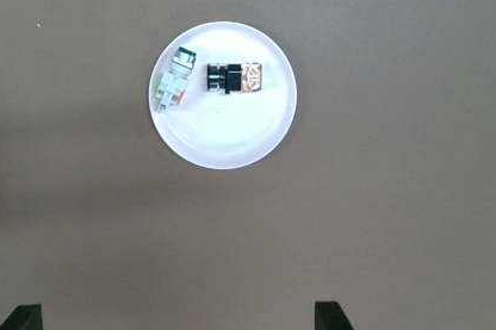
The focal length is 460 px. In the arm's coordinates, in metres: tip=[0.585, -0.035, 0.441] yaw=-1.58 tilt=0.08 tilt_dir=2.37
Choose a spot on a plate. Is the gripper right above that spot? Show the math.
Plate: pixel (221, 130)
Going straight down, the gripper lands at: (216, 129)
Gap right in the image ≈ 0.006 m
Gap up in the image ≈ -0.001 m
Image right, in the arm's axes = (cos(yaw), sin(yaw)) = (cos(-1.58), sin(-1.58)) = (-0.009, -1.000)
Image up, in the arm's axes = (-sin(yaw), cos(yaw)) = (1.000, -0.009)
Move = gap right * image right + gap up * image up = 0.006 * (-0.009, -1.000) + (-0.001) * (1.000, -0.009) = (-0.001, -0.006) m
Goal = tip + move = (0.585, -0.035) + (-0.001, -0.006) = (0.584, -0.041) m
Length of the move = sqrt((-0.001)^2 + (-0.006)^2) = 0.006 m
Lined up (within 0.02 m)? 0.006 < 0.02, so yes
